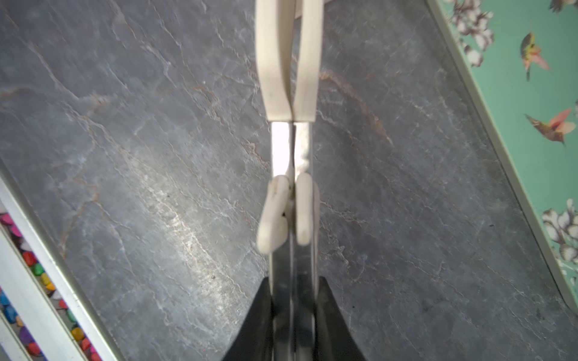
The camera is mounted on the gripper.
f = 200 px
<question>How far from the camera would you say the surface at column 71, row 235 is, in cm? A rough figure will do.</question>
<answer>16 cm, roughly.</answer>
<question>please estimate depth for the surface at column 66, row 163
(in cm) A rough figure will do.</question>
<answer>The camera is 17 cm from the surface at column 66, row 163.</answer>
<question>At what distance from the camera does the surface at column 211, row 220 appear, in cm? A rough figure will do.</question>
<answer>That's 18 cm.</answer>
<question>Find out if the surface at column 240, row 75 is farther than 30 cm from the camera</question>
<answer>no</answer>
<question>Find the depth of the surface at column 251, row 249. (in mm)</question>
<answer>Looks like 185 mm.</answer>
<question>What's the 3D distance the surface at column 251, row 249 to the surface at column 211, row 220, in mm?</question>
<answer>Somewhere around 44 mm.</answer>
